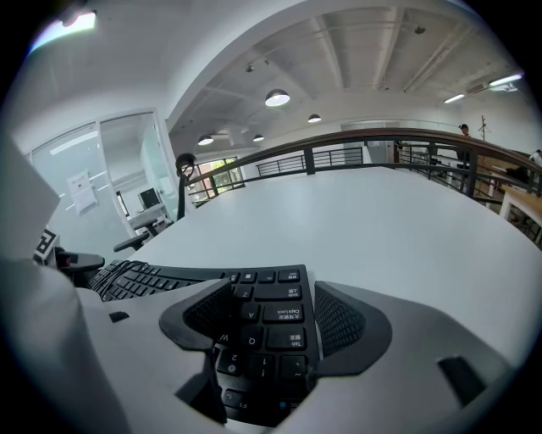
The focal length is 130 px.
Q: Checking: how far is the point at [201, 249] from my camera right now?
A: 21.5 cm
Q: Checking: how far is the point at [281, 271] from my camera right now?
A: 11.7 cm
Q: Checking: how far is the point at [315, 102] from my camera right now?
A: 379.3 cm
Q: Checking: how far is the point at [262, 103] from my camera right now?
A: 374.8 cm
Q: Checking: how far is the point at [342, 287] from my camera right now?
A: 6.9 cm
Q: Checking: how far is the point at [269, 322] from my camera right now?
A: 7.4 cm
